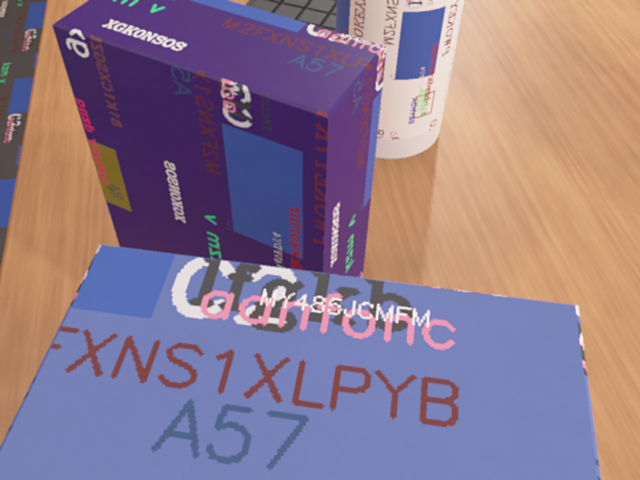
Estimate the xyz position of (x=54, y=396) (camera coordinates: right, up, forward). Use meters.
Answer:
(-0.042, -0.025, 0.108)

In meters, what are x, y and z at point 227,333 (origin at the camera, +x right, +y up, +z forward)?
(-0.016, -0.016, 0.116)

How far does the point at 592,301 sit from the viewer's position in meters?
0.339

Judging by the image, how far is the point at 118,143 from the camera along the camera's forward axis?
23.1 cm

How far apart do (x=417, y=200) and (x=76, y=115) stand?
0.731 feet

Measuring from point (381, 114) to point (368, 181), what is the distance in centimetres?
15.8

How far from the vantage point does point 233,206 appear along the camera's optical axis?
224 mm

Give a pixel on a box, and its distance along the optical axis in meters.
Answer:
[228, 129], 0.200 meters

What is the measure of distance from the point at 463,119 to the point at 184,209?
25.0 cm

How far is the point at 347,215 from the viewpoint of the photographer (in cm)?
22.8

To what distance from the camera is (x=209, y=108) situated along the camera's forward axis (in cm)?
19.7

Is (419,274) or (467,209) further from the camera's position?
(467,209)

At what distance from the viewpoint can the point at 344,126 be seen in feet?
0.631

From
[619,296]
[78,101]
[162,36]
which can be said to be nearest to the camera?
[162,36]

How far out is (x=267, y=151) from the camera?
0.198 m

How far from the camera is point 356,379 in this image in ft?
0.364

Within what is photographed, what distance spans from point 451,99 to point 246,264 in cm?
35.2

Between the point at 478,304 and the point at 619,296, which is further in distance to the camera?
the point at 619,296
